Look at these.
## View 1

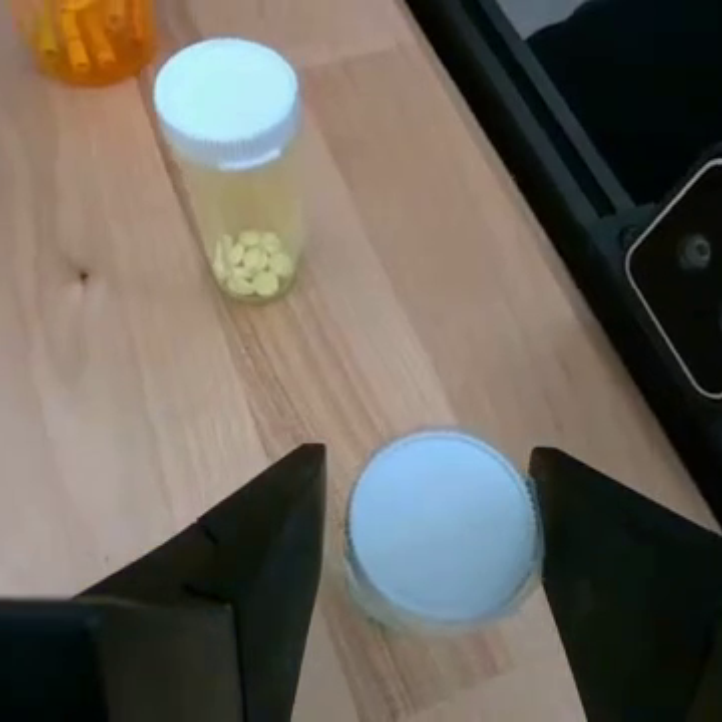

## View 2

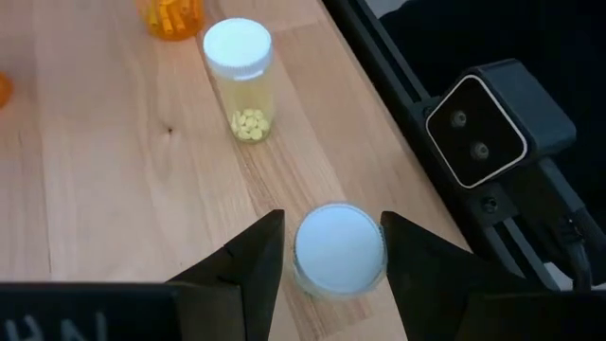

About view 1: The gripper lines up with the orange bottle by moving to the left.
